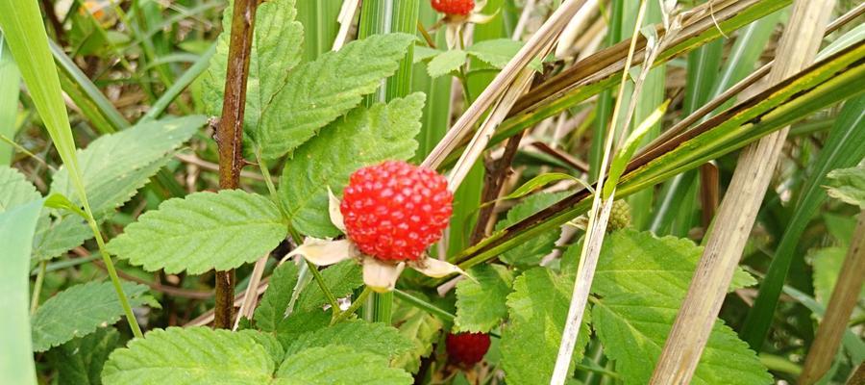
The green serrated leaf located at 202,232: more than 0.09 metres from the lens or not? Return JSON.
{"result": true}

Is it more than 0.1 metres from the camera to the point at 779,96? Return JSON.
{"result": true}

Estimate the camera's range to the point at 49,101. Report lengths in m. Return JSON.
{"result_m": 0.214}

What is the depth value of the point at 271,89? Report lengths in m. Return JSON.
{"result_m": 0.231}

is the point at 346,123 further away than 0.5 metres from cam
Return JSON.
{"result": false}

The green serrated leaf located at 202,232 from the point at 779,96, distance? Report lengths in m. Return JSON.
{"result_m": 0.109}

